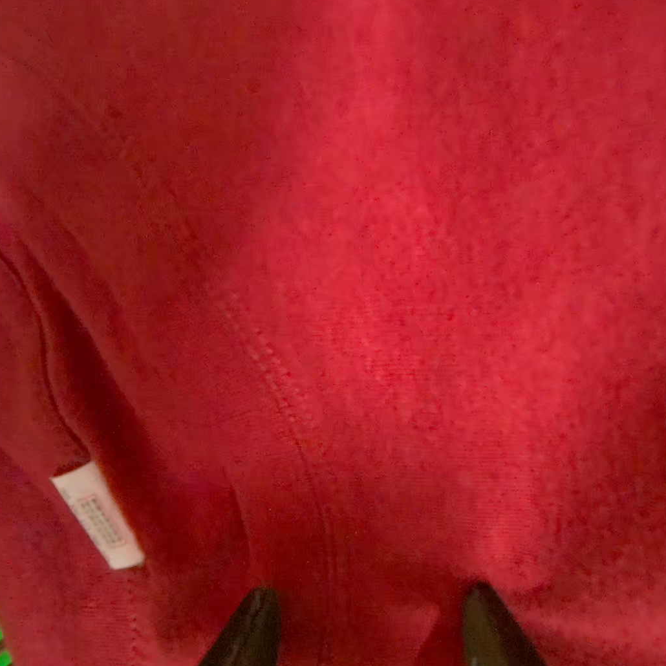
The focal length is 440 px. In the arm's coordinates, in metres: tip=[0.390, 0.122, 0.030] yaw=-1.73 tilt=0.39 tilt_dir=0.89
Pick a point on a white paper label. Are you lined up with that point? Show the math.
White paper label: at (83, 485)
Going straight down, the gripper lands at: (370, 605)
Offset right in the picture: about -0.071 m
Offset up in the picture: about 0.018 m
Picture right, in the arm's axes = (cos(yaw), sin(yaw)) = (cos(-1.73), sin(-1.73)) = (-0.159, -0.987)
Picture up, in the arm's axes = (-sin(yaw), cos(yaw)) = (0.987, -0.159)
Move = offset right * picture right + offset up * picture up = -0.071 * (-0.159, -0.987) + 0.018 * (0.987, -0.159) = (0.029, 0.067) m
Target = tip + move = (0.390, 0.122) + (0.029, 0.067) = (0.419, 0.189) m
Length of the move = sqrt(0.029^2 + 0.067^2) = 0.073 m
Lined up (within 0.02 m)? 0.073 >= 0.02, so no
